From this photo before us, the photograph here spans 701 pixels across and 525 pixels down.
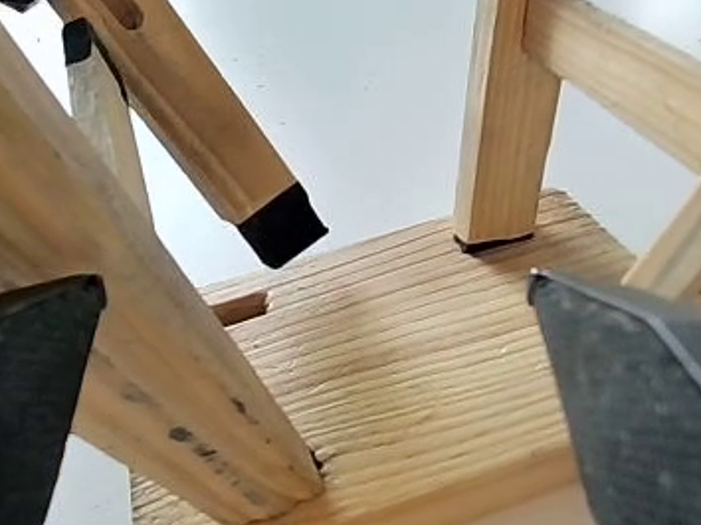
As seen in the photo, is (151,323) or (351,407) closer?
(151,323)

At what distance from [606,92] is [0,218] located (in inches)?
6.57

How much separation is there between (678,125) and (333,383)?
14.2 centimetres

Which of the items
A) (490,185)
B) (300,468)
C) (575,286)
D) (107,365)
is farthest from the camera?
(490,185)

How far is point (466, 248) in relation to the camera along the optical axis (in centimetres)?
27.4

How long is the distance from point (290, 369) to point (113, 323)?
4.97 inches

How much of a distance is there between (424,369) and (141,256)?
138 mm

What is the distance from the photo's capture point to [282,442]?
177 millimetres

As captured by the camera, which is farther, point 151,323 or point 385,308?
point 385,308

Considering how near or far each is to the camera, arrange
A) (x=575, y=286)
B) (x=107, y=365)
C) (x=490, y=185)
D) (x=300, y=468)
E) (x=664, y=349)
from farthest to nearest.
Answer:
(x=490, y=185) > (x=300, y=468) > (x=107, y=365) > (x=575, y=286) > (x=664, y=349)

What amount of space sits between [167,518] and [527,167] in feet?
0.62

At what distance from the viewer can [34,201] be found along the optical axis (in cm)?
9.6

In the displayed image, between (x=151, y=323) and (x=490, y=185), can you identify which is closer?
(x=151, y=323)

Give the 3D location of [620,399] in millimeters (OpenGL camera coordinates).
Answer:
(34, -17, -76)

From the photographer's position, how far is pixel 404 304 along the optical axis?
25.6cm

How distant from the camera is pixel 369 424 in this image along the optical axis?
213 mm

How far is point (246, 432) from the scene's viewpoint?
0.16 metres

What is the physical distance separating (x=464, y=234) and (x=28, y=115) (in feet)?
0.68

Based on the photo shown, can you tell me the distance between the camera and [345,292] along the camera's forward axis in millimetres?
266

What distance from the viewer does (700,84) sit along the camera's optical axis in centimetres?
15.4

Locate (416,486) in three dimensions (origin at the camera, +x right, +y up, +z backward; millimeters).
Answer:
(21, -72, -195)

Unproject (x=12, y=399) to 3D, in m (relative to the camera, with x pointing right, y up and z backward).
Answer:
(-0.042, -0.017, -0.074)

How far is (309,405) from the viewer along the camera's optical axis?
0.734ft
